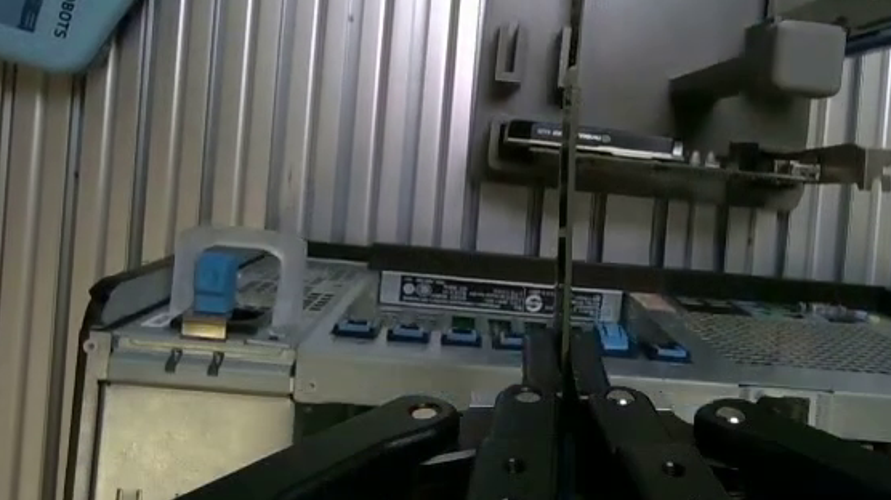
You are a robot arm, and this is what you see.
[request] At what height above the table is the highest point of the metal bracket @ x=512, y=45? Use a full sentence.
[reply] Measured up from the table, the highest point of the metal bracket @ x=512, y=45 is at 29 millimeters.
